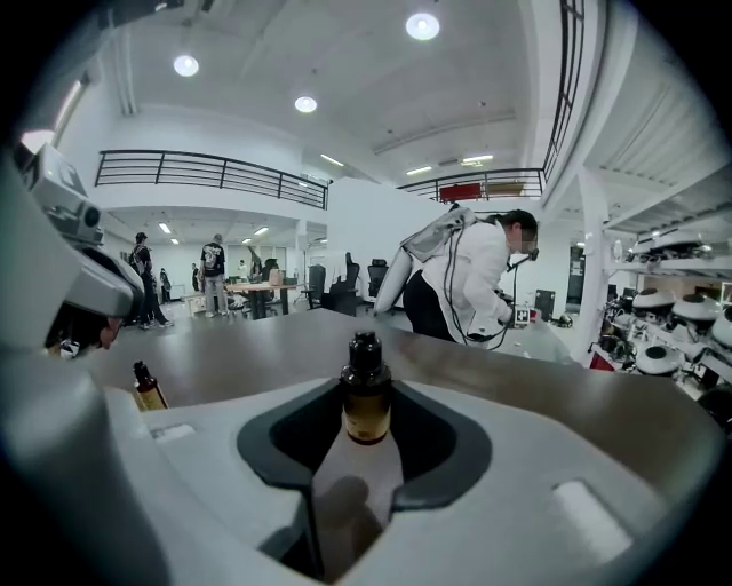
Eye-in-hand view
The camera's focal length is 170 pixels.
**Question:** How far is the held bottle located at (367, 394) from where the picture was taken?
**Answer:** 0.3 feet

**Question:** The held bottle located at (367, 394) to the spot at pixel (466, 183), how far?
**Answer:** 18.9 feet

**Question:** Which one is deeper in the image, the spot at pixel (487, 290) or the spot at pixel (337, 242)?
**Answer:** the spot at pixel (337, 242)

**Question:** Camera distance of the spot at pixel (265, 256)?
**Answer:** 21.6 feet

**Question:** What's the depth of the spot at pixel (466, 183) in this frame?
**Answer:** 13.1 feet

